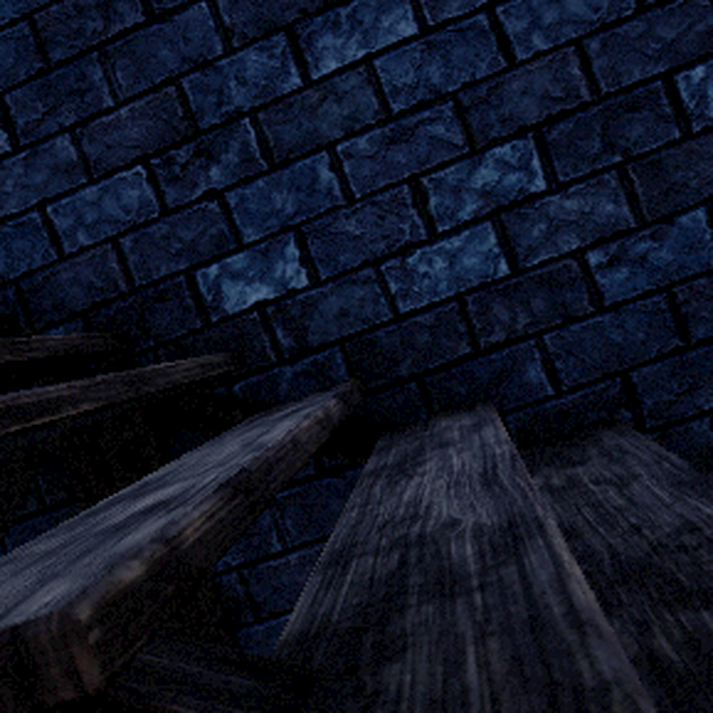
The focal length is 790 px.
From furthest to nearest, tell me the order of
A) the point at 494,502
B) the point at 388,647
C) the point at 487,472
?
the point at 487,472
the point at 494,502
the point at 388,647

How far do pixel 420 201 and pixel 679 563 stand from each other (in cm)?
145

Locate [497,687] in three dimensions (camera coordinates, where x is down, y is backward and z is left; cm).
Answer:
(26, -61, -11)

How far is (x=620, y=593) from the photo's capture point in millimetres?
1148

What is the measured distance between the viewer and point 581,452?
2.07 meters

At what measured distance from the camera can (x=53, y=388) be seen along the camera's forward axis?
1.25 m

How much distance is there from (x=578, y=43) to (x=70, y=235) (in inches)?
64.5

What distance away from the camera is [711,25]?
2.27m

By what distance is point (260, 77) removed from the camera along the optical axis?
2.41m

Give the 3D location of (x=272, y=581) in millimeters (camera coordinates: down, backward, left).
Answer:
(720, -2491, 273)

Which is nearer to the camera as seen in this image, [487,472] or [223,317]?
[487,472]

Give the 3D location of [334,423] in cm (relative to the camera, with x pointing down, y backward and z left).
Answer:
(14, -167, 5)

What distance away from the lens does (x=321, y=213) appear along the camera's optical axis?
7.91 feet

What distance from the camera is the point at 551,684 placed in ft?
1.92

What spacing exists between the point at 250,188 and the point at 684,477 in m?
1.49

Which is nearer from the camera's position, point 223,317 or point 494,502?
point 494,502

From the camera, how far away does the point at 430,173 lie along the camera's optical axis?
2369mm

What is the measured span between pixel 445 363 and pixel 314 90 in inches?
35.9

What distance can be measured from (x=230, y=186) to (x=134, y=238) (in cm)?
35

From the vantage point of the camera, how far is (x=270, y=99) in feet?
7.90

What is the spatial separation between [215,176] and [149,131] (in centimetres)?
26

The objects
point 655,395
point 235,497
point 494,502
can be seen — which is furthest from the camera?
point 655,395

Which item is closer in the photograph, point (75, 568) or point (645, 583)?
point (75, 568)
